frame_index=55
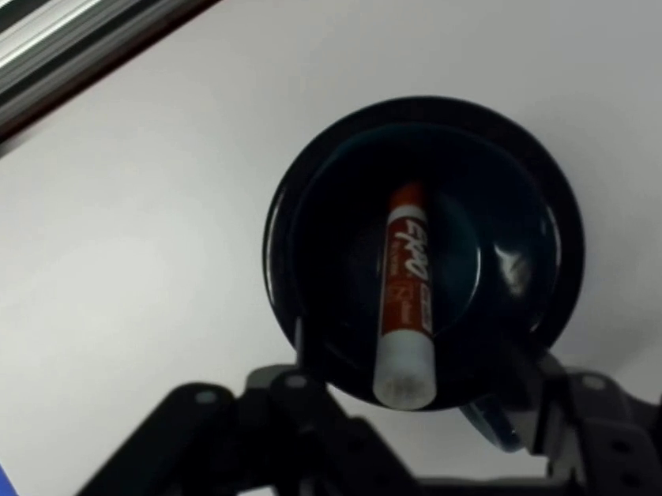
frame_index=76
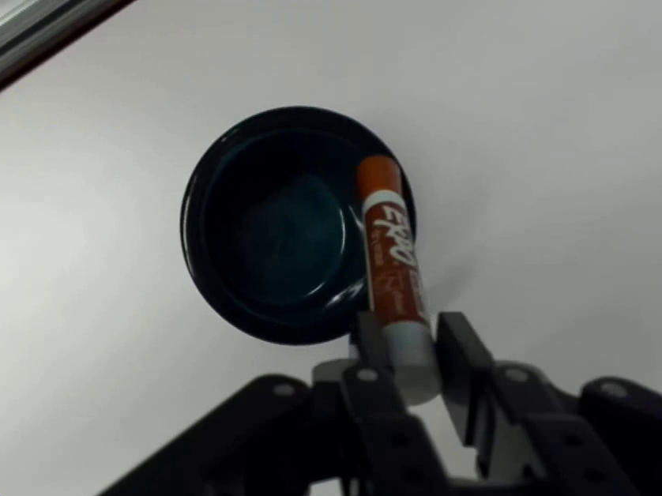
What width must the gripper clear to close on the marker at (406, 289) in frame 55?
17 millimetres
